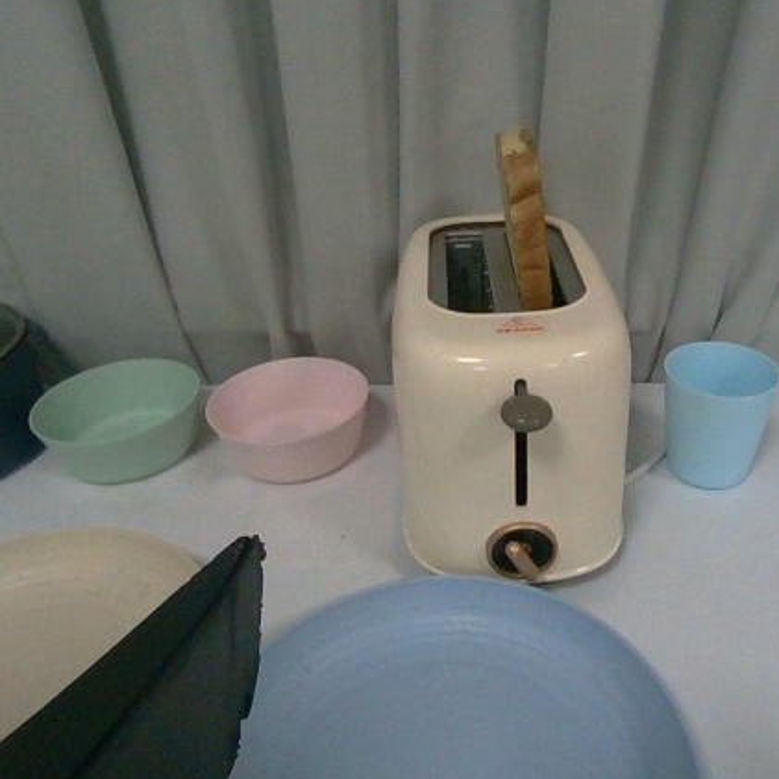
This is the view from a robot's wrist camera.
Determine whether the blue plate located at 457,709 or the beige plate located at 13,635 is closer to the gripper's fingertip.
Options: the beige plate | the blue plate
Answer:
the blue plate
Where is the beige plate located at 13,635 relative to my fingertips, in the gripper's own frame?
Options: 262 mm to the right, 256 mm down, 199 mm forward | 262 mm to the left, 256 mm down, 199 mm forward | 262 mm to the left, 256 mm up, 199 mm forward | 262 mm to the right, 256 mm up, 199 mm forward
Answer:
262 mm to the left, 256 mm down, 199 mm forward
